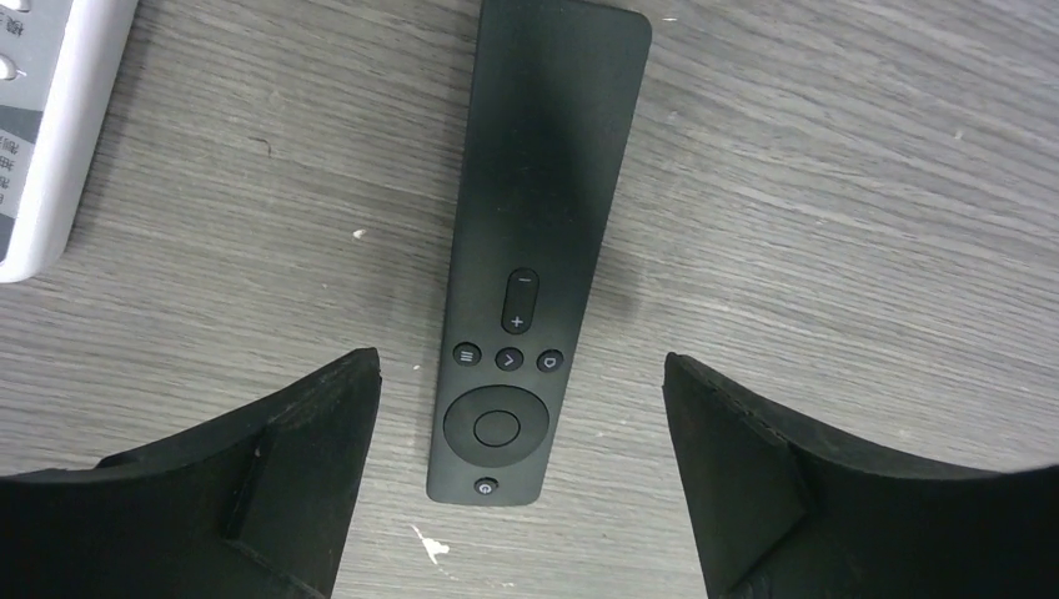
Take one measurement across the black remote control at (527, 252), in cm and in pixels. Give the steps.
True size ≈ 3.7 cm
Edges: (454, 244), (596, 261)
Size in pixels = √((596 - 454)² + (261 - 244)²) = 143 px
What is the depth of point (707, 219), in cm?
15.4
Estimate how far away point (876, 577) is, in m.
0.06
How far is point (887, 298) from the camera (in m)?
0.17
